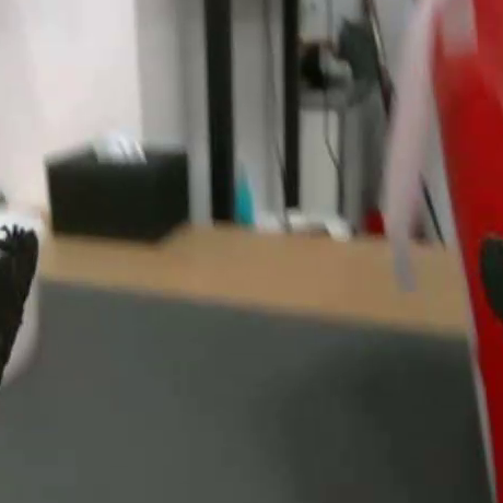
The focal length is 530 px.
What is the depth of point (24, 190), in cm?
106.6
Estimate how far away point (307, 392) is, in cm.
48.2
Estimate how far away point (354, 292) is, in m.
0.648
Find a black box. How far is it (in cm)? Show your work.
Location: (133, 200)
Endpoints: (49, 195), (188, 195)
Span in pixels = 188 - 49 = 139 px
Real span ≈ 22.7 cm
Depth = focal length * real span / span in pixels = 530 * 22.7 / 139 = 86.6 cm
